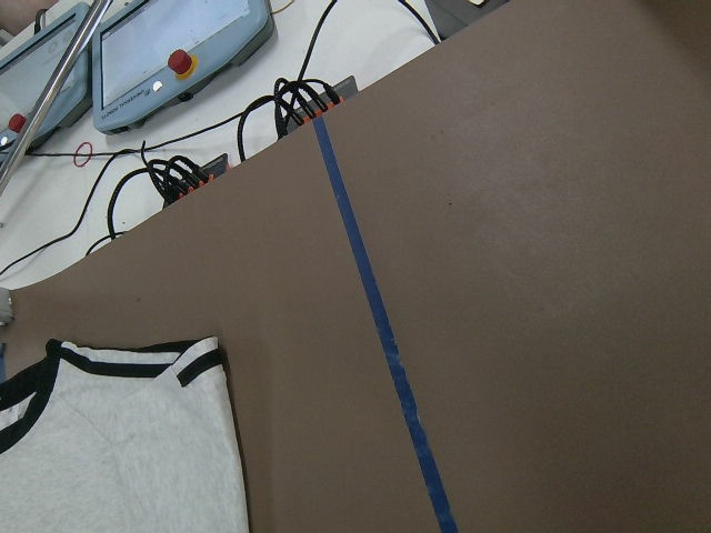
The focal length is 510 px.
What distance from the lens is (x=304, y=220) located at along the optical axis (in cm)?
41.6

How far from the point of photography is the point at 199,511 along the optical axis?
1.202ft

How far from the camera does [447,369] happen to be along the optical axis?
0.328 m

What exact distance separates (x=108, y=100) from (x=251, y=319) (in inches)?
19.83

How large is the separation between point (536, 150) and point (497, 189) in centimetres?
3.7

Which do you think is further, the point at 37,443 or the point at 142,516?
the point at 37,443

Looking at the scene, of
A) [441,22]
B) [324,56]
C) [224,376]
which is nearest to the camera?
[224,376]

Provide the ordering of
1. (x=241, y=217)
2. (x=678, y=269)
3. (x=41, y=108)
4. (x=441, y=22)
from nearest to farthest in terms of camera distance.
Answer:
1. (x=678, y=269)
2. (x=241, y=217)
3. (x=441, y=22)
4. (x=41, y=108)

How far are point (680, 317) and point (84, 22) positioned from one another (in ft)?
2.687

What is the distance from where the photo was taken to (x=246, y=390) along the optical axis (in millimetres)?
388

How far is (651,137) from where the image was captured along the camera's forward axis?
0.321 metres

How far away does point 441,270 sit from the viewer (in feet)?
1.154

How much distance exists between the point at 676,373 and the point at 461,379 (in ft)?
0.382

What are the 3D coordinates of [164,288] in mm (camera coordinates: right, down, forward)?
(-172, 21, 460)

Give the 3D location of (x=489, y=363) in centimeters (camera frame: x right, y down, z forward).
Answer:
(8.2, 6.1, 31.8)

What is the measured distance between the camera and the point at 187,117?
0.687 meters

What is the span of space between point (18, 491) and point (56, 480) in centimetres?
4.8

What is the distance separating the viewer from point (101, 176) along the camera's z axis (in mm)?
732

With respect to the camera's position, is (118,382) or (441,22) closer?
(118,382)

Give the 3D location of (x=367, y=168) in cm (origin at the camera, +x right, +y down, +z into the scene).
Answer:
(0.8, -7.6, 40.6)

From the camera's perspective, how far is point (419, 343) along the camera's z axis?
1.121 feet

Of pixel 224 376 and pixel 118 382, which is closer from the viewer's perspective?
pixel 224 376

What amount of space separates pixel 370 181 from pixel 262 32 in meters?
0.360
